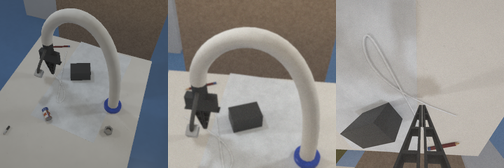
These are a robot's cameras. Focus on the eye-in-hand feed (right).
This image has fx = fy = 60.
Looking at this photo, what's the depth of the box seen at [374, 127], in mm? 133 mm
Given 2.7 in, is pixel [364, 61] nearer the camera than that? No
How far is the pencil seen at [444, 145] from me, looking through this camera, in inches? 9.9 in
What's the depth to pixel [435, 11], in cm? 10.1 cm
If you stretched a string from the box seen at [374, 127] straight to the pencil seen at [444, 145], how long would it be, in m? 0.274 m
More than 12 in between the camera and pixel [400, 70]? No
